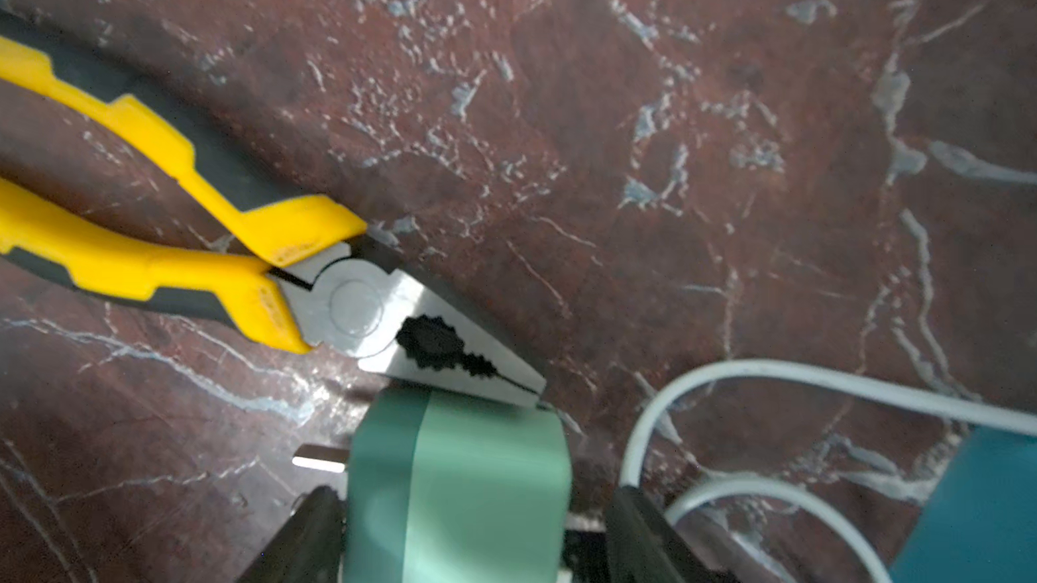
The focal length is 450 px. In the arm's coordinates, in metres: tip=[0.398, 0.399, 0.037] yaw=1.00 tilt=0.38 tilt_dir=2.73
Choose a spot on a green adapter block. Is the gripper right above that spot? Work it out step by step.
Green adapter block: at (459, 466)
Going straight down, the gripper lands at: (475, 509)
Offset right in the picture ≈ -0.003 m
Offset up in the picture ≈ 0.011 m
Picture right, in the arm's axes = (cos(yaw), sin(yaw)) = (cos(1.00), sin(1.00)) = (0.540, 0.841)
Picture up, in the arm's axes = (-sin(yaw), cos(yaw)) = (-0.841, 0.540)
Move = offset right · picture right + offset up · picture up = -0.003 · (0.540, 0.841) + 0.011 · (-0.841, 0.540) = (-0.011, 0.003) m
New position = tip + move = (0.398, 0.399) + (-0.011, 0.003) = (0.387, 0.402) m
Length of the move = √((-0.011)² + 0.003²) = 0.011 m
Lined up (within 0.02 m)? 0.011 < 0.02, so yes
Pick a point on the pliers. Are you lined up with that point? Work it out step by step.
Pliers: at (322, 289)
Going straight down, the gripper lands at: (475, 509)
Offset right in the picture ≈ -0.033 m
Offset up in the picture ≈ 0.043 m
Picture right, in the arm's axes = (cos(yaw), sin(yaw)) = (cos(1.00), sin(1.00)) = (0.540, 0.841)
Picture up, in the arm's axes = (-sin(yaw), cos(yaw)) = (-0.841, 0.540)
Move = offset right · picture right + offset up · picture up = -0.033 · (0.540, 0.841) + 0.043 · (-0.841, 0.540) = (-0.054, -0.005) m
New position = tip + move = (0.398, 0.399) + (-0.054, -0.005) = (0.344, 0.394) m
Length of the move = √((-0.054)² + (-0.005)²) = 0.054 m
Lined up (within 0.02 m)? 0.054 ≥ 0.02, so no
